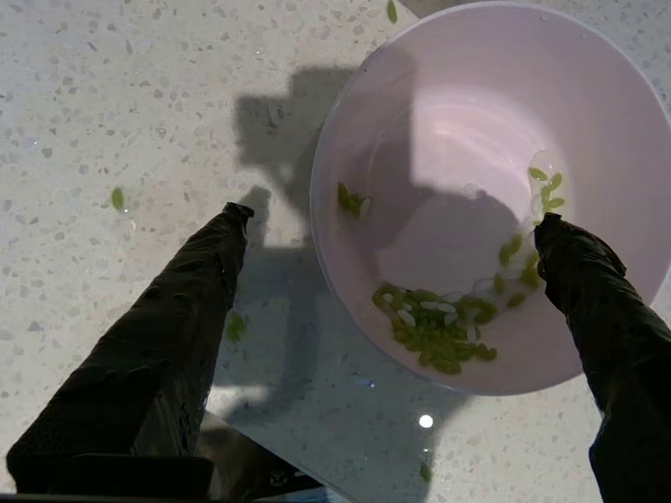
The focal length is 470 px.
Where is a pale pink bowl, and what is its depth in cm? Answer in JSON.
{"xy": [492, 108], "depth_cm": 19.0}
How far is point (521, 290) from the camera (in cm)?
19.4
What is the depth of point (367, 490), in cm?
19.9
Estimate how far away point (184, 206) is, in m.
0.181
